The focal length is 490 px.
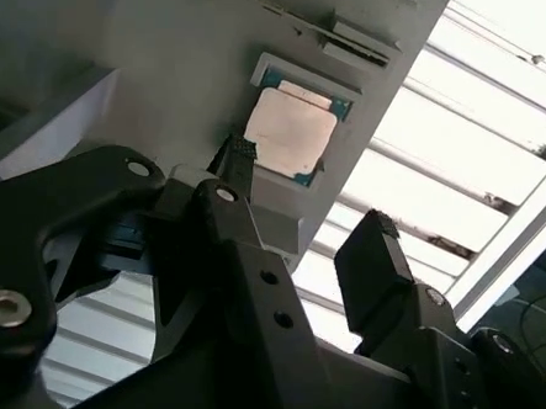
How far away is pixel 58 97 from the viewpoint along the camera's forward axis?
21.8 centimetres

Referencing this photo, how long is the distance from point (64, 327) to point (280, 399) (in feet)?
1.15

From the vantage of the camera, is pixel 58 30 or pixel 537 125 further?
pixel 537 125

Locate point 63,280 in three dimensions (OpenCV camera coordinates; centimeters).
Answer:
(-4.2, 1.5, 9.8)

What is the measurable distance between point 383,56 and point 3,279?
0.660 feet

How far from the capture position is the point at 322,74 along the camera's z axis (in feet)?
0.85

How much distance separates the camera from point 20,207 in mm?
83

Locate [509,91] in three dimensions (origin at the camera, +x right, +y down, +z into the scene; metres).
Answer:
(0.129, -0.062, 0.268)

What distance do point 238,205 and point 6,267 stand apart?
5.3cm

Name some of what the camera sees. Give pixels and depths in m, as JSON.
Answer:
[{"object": "cpu", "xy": [289, 133], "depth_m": 0.261}]

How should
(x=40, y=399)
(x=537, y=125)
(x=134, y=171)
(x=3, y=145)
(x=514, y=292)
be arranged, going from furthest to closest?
(x=514, y=292) → (x=537, y=125) → (x=3, y=145) → (x=134, y=171) → (x=40, y=399)

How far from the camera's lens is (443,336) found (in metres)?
0.10

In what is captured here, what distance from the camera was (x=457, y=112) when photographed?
10.80 inches

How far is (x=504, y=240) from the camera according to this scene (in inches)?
12.33

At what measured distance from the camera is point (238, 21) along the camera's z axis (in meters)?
0.25

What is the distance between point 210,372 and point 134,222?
42 mm

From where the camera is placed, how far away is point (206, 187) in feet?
0.37

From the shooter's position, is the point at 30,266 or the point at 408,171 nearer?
the point at 30,266
